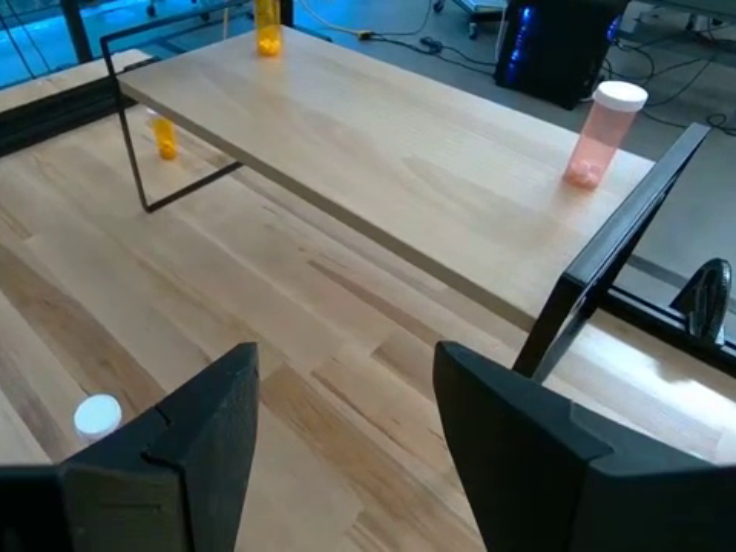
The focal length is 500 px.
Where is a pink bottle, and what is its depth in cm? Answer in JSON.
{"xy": [620, 97], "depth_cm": 28.5}
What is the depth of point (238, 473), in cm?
8.5
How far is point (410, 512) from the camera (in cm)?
32.1
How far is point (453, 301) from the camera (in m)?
0.455
